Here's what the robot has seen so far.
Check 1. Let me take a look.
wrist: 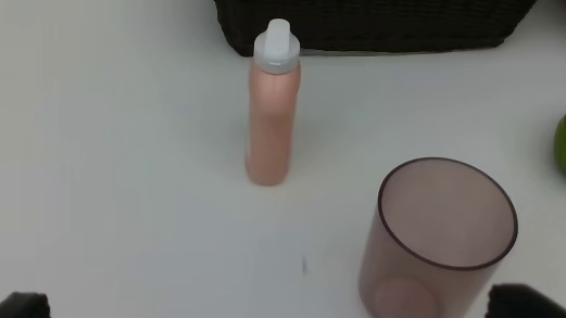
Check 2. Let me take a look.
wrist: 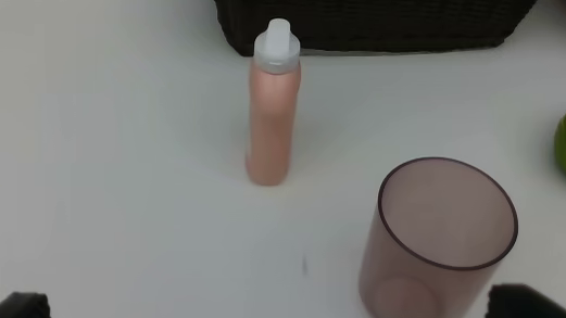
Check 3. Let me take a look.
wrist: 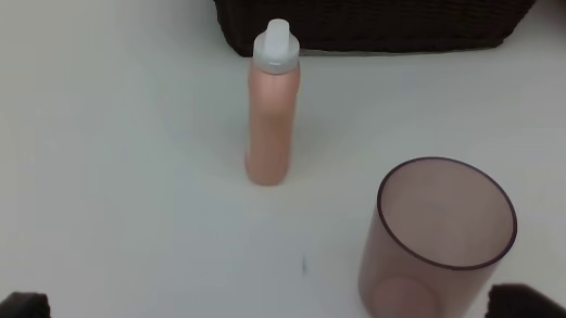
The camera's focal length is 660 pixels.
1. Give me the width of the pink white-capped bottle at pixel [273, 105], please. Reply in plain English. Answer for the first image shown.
Something like 0.030 m.
